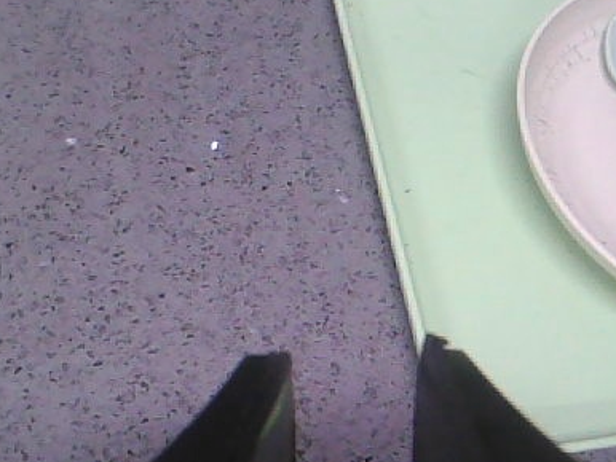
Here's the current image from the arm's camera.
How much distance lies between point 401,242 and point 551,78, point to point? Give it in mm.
approx. 121 mm
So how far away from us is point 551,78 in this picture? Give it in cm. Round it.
approx. 35 cm
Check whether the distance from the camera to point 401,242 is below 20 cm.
no
